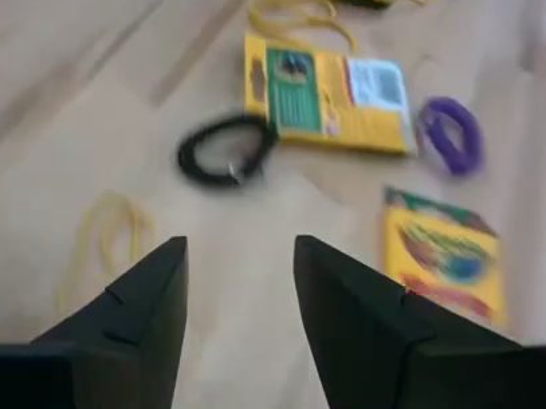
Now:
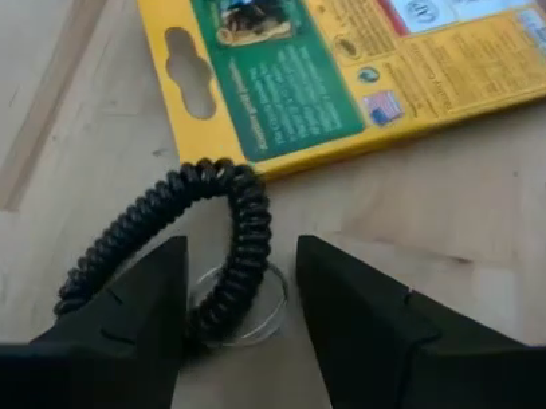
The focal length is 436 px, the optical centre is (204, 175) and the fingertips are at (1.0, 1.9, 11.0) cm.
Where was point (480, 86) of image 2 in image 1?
[374, 138]
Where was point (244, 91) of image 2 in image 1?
[278, 98]
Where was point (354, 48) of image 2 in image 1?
[329, 100]
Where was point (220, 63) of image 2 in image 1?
[271, 82]
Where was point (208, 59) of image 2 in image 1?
[267, 78]
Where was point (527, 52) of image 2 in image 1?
[398, 131]
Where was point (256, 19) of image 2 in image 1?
[293, 70]
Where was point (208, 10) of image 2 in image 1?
[273, 57]
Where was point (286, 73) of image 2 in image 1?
[298, 98]
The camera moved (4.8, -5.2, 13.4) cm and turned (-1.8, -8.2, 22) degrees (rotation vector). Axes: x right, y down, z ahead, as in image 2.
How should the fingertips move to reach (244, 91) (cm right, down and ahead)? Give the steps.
In image 1: (278, 98)
Lens distortion: small
Corrected for the turn = (278, 98) rotated by (1.8, 8.2, -22) degrees = (305, 46)
Parallax in x = 305 - 244 = 61 px
Pixels from centre = 305 - 204 = 101 px
Depth = (focal length * move right - pixels from centre * move ahead) / parallax = (436 * 4.8 - 101 * 13.4) / 61 = (2092.8 - 1353.4) / 61 = 739.4 / 61 = 12.1 cm
Right of the camera = (x - centre x) * depth / focal length = (244 - 204) * 12.1 / 436 = 1.1 cm
Down from the camera = (y - centre y) * depth / focal length = (91 - 175) * 12.1 / 436 = -2.3 cm
From the fingertips = (right, down, depth) - fingertips = (1.1, -2.3, 12.1) - (1.0, 1.9, 11.0) = (0.1, -4.2, 1.1) cm
Would closing now pinch that exact spot? no
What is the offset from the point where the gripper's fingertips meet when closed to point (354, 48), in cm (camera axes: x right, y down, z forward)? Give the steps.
In image 1: (329, 100)
Lens distortion: small
Corrected for the turn = (329, 100) rotated by (1.8, 8.2, -22) degrees = (357, 26)
Parallax in y = 26 - 48 = -22 px
Pixels from centre = 26 - 175 = -149 px
Depth = (focal length * move down - pixels from centre * move ahead) / parallax = (436 * (-5.2) - (-149) * 13.4) / (-22) = (-2267.2 - (-1996.6)) / (-22) = -270.6 / (-22) = 12.3 cm
Right of the camera = (x - centre x) * depth / focal length = (354 - 204) * 12.3 / 436 = 4.2 cm
Down from the camera = (y - centre y) * depth / focal length = (48 - 175) * 12.3 / 436 = -3.6 cm
From the fingertips = (right, down, depth) - fingertips = (4.2, -3.6, 12.3) - (1.0, 1.9, 11.0) = (3.2, -5.5, 1.3) cm
Would closing now pinch that exact spot? no
